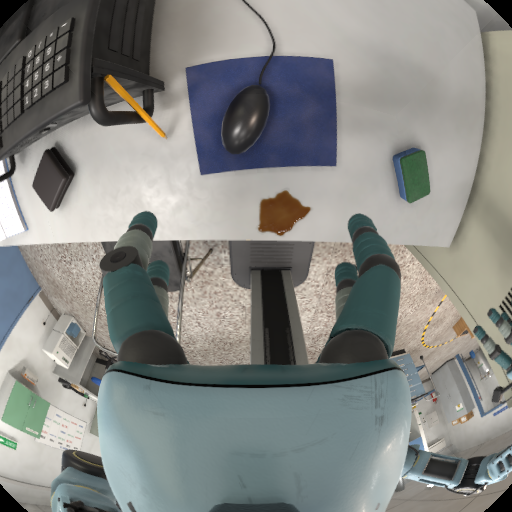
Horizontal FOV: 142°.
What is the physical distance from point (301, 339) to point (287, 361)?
4.46 inches

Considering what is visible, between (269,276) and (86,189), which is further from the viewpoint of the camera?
(269,276)

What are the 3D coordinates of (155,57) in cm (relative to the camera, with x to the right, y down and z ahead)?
(-16.1, -31.9, 19.2)

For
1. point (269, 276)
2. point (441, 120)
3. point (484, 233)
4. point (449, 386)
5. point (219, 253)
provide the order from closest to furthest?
point (441, 120) < point (484, 233) < point (269, 276) < point (219, 253) < point (449, 386)

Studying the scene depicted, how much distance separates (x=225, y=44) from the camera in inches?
7.59

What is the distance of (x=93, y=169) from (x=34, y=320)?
2881mm

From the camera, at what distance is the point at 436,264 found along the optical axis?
478 millimetres

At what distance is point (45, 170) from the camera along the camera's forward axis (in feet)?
0.795

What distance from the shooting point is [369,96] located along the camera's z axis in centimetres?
23.4

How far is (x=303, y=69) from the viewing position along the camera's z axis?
0.216 metres

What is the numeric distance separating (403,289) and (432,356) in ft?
10.933

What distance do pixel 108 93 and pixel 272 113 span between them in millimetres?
242

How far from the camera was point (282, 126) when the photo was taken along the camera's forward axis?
274mm

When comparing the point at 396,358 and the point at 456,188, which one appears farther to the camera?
the point at 396,358

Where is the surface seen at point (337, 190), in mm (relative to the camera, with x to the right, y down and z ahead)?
(146, -117, 338)

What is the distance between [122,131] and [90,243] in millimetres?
1481

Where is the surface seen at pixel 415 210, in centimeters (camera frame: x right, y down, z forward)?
(35.1, -10.0, 35.2)

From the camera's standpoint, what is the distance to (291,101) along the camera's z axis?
0.819ft

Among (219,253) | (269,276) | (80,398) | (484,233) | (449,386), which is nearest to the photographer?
(484,233)

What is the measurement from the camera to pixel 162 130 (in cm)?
25.1

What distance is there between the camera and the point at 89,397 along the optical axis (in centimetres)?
194.4

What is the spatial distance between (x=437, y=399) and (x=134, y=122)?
324.55 inches
